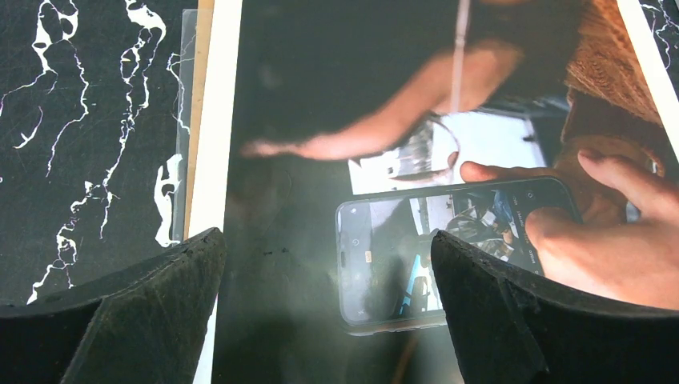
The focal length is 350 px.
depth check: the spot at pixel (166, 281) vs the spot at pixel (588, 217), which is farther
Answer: spot at pixel (588, 217)
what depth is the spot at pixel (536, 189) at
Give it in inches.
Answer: 7.7
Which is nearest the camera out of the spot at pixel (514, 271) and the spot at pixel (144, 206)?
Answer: spot at pixel (514, 271)
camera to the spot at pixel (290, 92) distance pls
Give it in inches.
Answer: 8.1
